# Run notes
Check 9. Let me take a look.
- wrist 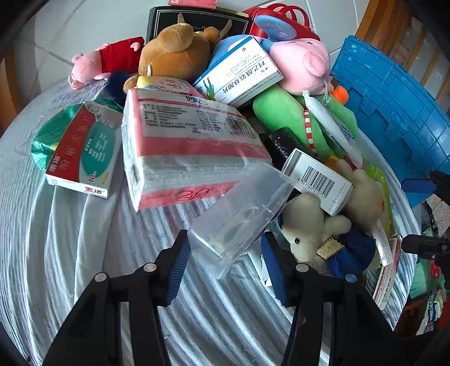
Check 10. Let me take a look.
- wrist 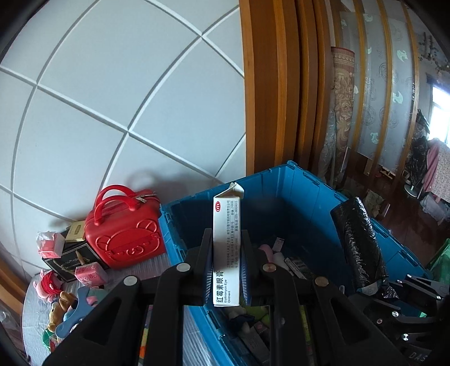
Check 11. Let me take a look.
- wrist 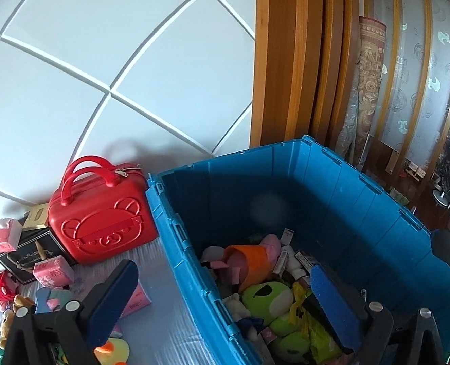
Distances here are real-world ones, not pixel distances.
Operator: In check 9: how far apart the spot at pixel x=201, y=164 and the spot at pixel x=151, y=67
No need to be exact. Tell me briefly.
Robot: approx 18 cm
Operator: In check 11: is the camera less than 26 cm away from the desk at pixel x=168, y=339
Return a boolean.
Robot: False
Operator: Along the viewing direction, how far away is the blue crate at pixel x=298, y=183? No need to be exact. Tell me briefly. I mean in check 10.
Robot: Close to 50 cm.
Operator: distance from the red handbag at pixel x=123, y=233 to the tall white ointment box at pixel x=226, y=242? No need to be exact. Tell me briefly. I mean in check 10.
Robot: approx 49 cm
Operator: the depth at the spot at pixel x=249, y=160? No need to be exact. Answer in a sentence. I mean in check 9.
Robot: The camera is 13 cm from the spot at pixel x=249, y=160.
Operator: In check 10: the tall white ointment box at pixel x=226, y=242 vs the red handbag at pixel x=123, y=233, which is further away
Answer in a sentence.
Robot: It would be the red handbag.
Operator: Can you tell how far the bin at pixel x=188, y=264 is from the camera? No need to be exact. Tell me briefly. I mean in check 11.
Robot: 23 cm.
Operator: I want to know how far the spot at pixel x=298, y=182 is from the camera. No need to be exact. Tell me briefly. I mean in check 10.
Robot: Close to 50 cm.
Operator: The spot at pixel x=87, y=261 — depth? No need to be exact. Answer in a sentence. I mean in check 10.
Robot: The spot at pixel x=87, y=261 sits about 47 cm away.
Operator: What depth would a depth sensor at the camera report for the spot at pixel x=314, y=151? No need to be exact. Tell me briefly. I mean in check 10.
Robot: Depth: 82 cm.
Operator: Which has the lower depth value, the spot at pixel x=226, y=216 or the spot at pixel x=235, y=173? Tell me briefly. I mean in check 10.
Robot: The spot at pixel x=226, y=216, it seems.
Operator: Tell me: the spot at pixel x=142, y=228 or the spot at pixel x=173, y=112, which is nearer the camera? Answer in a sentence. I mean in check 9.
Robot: It's the spot at pixel x=173, y=112.
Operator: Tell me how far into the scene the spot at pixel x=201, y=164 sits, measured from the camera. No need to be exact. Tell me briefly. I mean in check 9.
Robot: Somewhere near 10 cm.
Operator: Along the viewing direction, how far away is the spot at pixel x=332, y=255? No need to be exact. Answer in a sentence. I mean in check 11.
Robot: I'd estimate 49 cm.
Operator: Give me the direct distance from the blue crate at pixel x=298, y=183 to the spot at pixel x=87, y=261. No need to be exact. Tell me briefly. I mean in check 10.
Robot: Looks like 81 cm.
